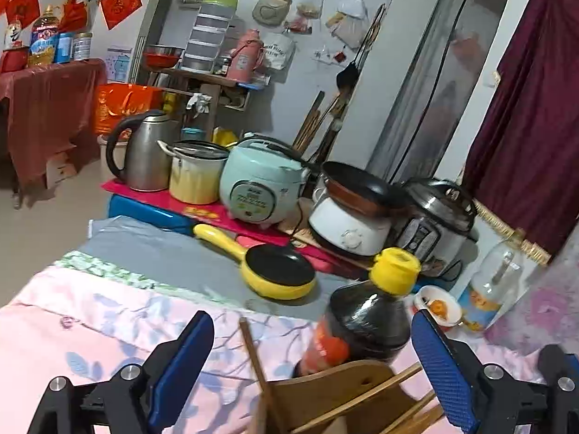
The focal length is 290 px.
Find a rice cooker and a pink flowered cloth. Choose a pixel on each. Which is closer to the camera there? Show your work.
Rice cooker: pixel (261, 182), depth ≈ 66.2 cm
Pink flowered cloth: pixel (75, 324), depth ≈ 28.9 cm
Depths: 28.9 < 66.2
Closer to the camera: pink flowered cloth
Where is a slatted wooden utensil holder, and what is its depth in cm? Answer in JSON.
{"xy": [307, 397], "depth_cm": 19.8}
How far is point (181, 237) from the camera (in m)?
0.616
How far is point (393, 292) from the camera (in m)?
0.196
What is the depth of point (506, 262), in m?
0.577
